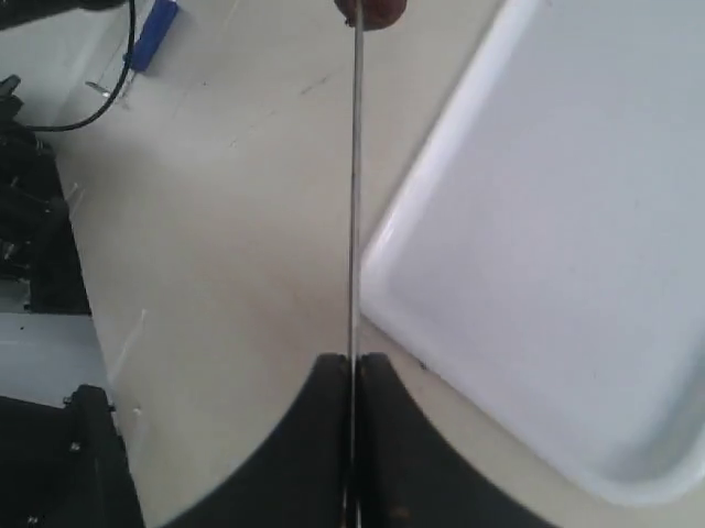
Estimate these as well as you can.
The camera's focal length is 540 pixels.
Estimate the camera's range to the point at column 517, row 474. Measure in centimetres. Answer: approximately 22.3 centimetres
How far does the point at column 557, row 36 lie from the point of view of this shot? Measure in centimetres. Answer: approximately 29.9 centimetres
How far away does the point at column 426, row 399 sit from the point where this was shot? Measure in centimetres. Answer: approximately 27.0 centimetres
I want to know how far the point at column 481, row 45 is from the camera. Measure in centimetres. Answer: approximately 34.0 centimetres
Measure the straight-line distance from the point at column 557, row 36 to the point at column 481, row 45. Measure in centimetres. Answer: approximately 5.3 centimetres
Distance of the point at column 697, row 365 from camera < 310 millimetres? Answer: yes
